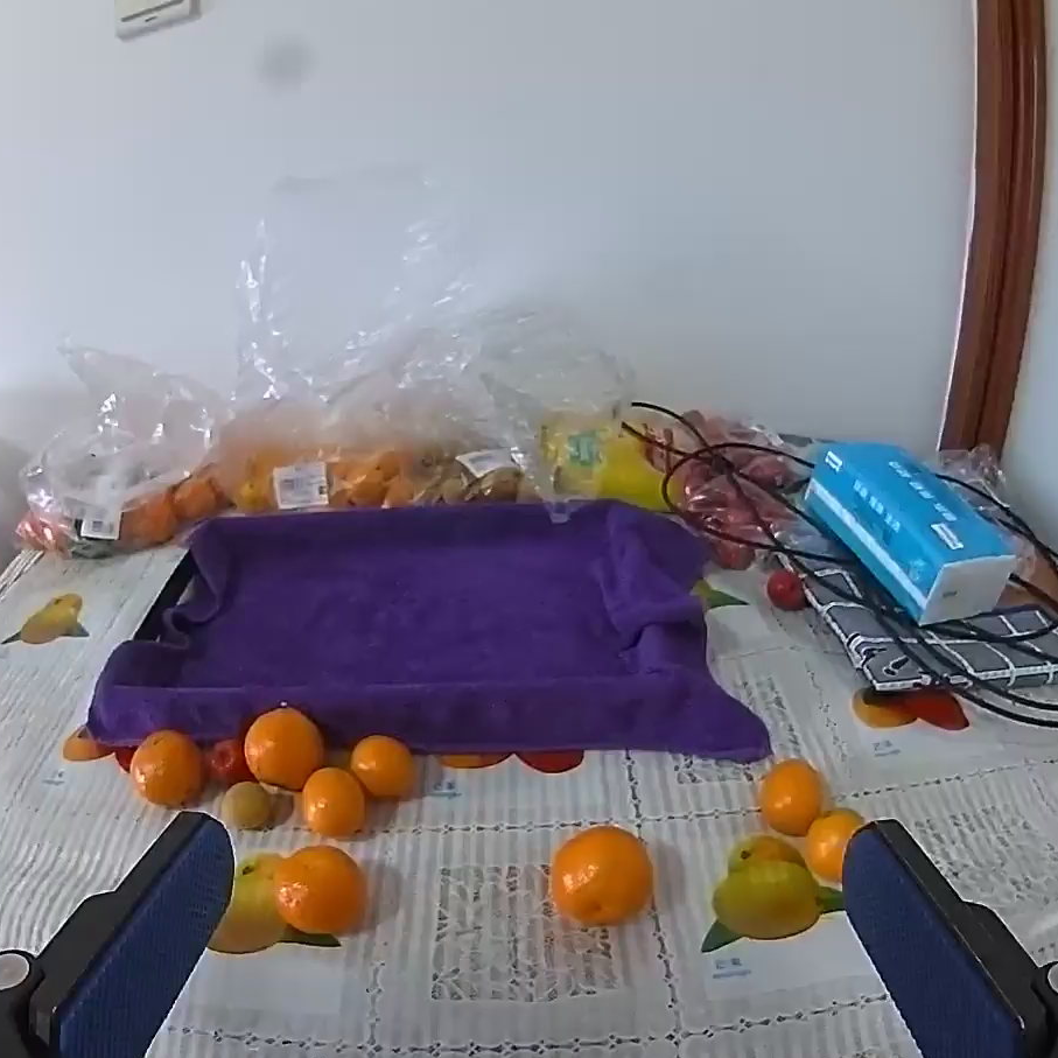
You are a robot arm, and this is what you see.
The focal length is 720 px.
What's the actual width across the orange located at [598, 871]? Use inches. 1.7 in
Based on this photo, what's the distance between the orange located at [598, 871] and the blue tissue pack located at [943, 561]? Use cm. 30.3 cm
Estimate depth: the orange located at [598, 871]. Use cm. 28.7 cm
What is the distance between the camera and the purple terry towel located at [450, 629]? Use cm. 46.8 cm
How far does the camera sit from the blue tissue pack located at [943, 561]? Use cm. 41.2 cm
